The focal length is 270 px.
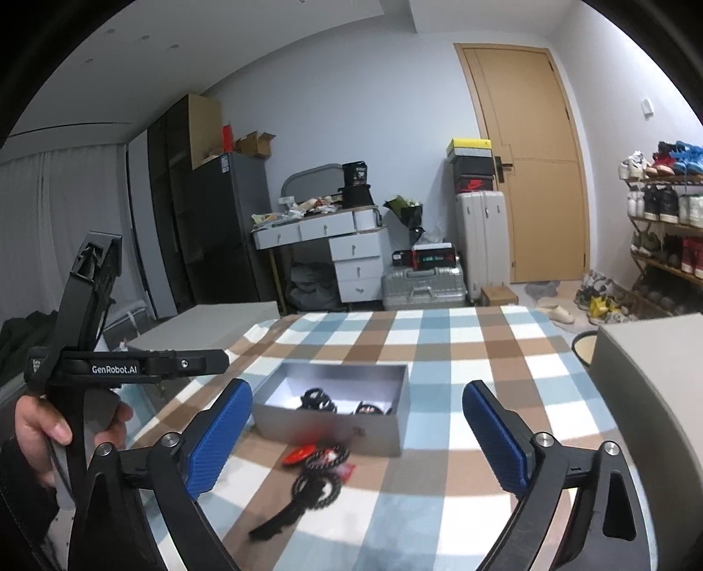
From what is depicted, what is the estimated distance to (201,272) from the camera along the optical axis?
2.198 m

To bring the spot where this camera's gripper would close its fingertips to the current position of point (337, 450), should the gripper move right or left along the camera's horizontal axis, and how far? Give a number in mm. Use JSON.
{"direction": "left", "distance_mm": 24}

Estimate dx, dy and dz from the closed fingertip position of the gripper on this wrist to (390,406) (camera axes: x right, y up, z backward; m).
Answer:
(0.041, -0.098, -0.212)

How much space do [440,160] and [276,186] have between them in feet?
4.683

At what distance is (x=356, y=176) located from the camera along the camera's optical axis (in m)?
1.622

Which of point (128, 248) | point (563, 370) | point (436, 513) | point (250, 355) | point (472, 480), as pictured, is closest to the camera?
point (436, 513)

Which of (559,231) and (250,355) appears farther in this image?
(559,231)

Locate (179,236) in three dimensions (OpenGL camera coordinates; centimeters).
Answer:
(-175.4, 67.7, -216.6)

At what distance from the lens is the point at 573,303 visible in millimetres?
1407

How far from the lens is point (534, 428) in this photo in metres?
0.242

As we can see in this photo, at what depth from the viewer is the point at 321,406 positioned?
0.314 m

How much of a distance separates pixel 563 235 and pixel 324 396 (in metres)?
2.306

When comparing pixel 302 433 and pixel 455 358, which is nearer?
pixel 302 433

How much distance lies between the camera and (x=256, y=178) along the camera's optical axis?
6.704 feet

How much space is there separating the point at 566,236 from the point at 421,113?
1.533 m

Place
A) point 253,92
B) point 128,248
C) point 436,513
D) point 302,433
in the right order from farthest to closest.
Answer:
1. point 128,248
2. point 253,92
3. point 302,433
4. point 436,513

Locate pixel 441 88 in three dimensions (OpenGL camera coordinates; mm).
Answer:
(653, 1711, -1555)

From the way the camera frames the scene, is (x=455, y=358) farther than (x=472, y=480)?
Yes

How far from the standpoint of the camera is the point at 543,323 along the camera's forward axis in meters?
0.463

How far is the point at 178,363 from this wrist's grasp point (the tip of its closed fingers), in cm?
11.9

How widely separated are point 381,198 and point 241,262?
3.979 ft

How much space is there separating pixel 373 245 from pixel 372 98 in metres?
1.289

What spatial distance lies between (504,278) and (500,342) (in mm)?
1274

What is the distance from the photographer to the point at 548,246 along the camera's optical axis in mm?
1779

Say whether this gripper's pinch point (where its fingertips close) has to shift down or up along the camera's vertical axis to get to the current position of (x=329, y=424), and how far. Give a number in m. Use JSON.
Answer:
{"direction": "down", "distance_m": 0.088}

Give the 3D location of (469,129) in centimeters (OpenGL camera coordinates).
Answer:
(84.6, 135.3, -163.7)

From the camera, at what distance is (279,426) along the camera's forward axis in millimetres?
289
